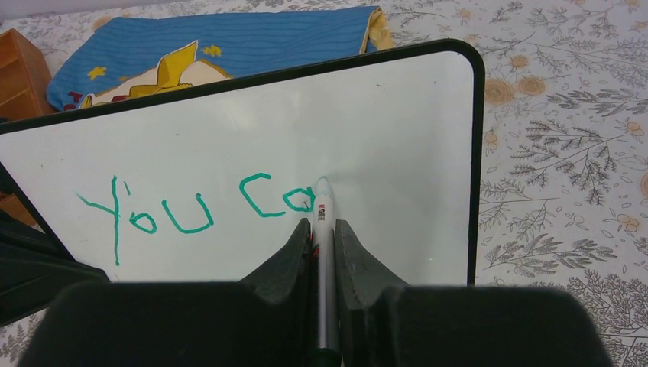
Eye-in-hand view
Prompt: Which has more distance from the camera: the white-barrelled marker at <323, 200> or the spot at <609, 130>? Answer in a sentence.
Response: The spot at <609, 130> lies farther out.

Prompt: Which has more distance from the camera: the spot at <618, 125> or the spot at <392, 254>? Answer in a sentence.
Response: The spot at <618, 125> lies farther out.

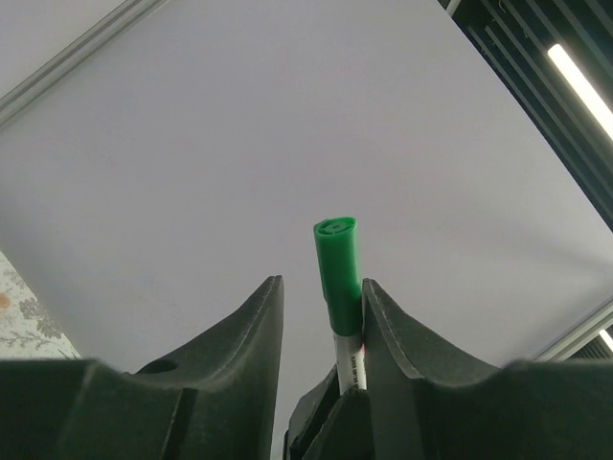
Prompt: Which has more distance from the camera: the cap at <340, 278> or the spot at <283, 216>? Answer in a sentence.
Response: The spot at <283, 216> lies farther out.

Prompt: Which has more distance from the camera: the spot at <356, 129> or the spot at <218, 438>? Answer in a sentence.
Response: The spot at <356, 129> lies farther out.

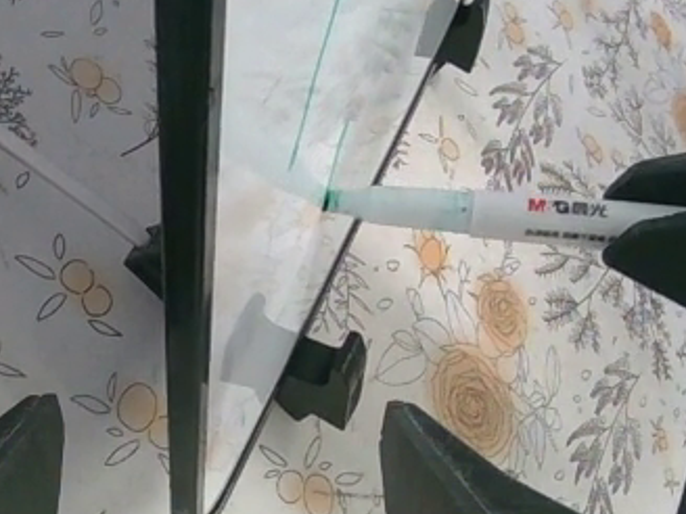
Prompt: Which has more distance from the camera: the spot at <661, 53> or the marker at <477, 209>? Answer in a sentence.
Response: The spot at <661, 53> lies farther out.

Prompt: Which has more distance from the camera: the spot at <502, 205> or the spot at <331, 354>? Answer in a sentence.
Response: The spot at <331, 354> lies farther out.

